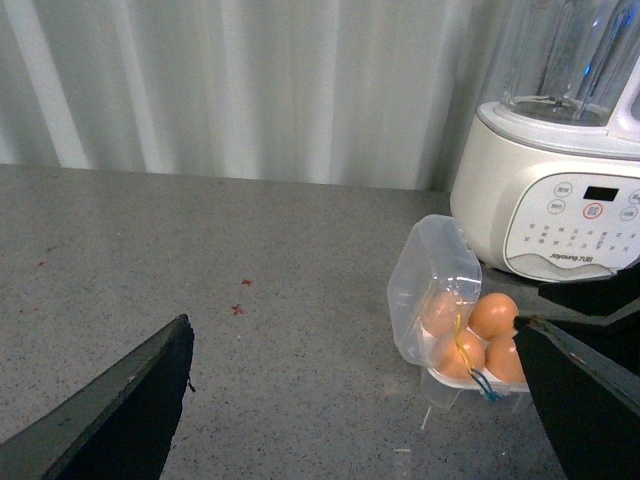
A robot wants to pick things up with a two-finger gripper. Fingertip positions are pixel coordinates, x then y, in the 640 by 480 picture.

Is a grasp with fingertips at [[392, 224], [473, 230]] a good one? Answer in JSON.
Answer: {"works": false, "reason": "misses"}

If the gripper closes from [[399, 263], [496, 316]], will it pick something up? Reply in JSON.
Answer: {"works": false, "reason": "slips"}

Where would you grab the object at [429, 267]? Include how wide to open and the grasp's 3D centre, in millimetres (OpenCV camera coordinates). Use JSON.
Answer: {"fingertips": [[389, 270], [494, 283]], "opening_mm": 78, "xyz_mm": [92, 24, 301]}

